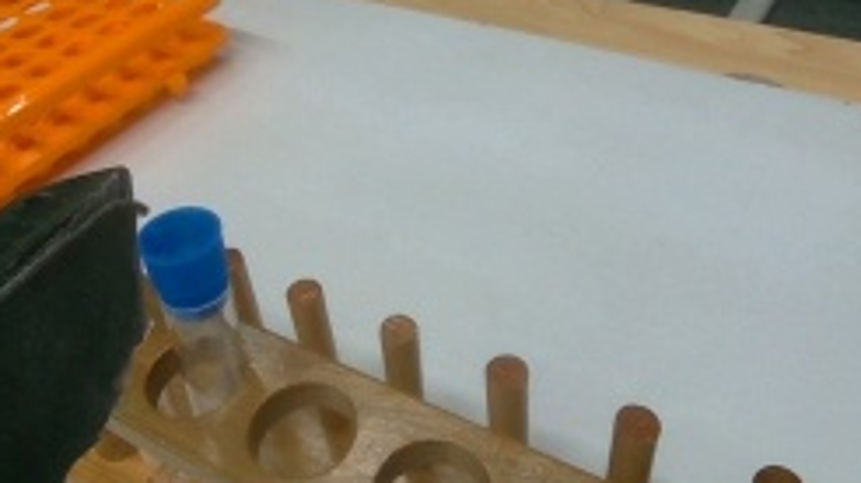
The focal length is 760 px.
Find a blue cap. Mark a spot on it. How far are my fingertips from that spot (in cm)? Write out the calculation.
Where the fingertips would meet: pixel (486, 201), depth ≈ 11.2 cm
Blue cap: pixel (183, 246), depth ≈ 14.7 cm
Ahead = object depth - fingertip depth = 14.7 - 11.2 = 3.5 cm
Right of the fingertips ≈ -5.6 cm
Down from the fingertips ≈ 1.1 cm
Distance = √(ahead² + right² + down²) = √(3.5² + (-5.6)² + 1.1²) = 6.7 cm
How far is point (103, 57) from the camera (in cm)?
37.4
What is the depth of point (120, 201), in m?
0.080
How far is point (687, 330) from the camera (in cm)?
27.1
